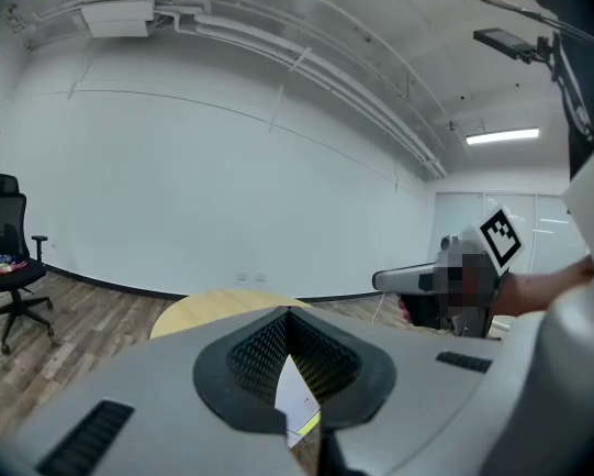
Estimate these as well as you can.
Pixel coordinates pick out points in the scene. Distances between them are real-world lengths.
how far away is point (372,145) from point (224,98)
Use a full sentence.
From point (224,98) to point (372,145) it is 2.4 m.
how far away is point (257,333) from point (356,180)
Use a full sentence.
From point (356,180) to point (257,333) it is 2.7 m.
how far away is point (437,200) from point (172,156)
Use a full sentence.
From point (172,156) to point (437,200) it is 5.2 m.
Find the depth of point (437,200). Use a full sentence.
The depth of point (437,200) is 3.4 m.
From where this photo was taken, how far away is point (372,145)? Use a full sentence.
Point (372,145) sits 2.5 m from the camera.
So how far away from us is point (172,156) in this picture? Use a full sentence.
The distance between the camera and point (172,156) comes out to 1.3 m.
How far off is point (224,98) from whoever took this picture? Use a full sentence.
The distance between the camera and point (224,98) comes out to 1.4 m.
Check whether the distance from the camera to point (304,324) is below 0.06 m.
no
